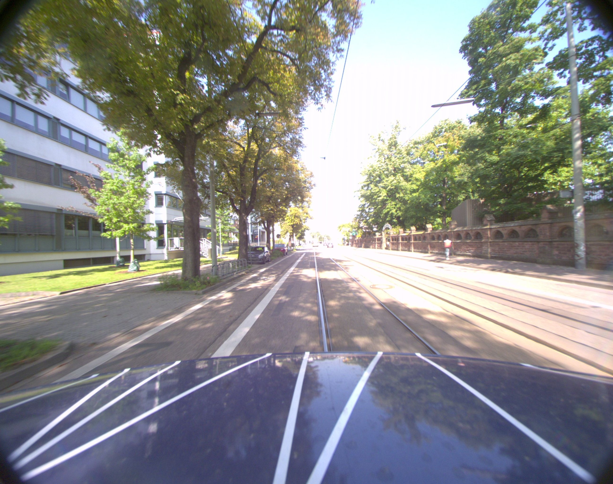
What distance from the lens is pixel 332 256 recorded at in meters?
23.4

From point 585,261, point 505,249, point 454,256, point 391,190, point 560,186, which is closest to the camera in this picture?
point 585,261

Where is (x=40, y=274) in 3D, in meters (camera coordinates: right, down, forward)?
(-15.92, 1.78, 12.81)

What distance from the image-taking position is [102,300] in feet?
23.3

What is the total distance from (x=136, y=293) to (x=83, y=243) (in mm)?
13109

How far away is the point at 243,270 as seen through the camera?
12.7 metres

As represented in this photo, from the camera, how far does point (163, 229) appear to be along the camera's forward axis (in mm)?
22107

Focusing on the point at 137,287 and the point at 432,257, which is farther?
the point at 432,257

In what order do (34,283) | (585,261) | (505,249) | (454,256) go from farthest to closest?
1. (454,256)
2. (505,249)
3. (34,283)
4. (585,261)

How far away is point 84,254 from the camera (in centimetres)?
1577

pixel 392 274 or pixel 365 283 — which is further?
pixel 392 274

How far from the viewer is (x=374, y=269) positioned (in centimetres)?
1206

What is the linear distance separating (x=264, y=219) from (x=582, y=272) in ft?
62.7

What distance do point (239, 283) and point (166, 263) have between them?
44.9 feet

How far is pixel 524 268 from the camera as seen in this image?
405 inches

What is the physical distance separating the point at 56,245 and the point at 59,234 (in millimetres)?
763

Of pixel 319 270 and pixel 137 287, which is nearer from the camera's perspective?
pixel 137 287

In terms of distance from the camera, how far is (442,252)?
18.6 meters

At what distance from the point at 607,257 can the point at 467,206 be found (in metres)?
10.2

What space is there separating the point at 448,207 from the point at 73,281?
33981 millimetres

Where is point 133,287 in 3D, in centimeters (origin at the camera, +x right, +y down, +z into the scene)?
(-723, 179, 890)

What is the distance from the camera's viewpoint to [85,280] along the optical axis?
1057cm

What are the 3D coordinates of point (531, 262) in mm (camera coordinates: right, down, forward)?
(11408, 902, 10963)
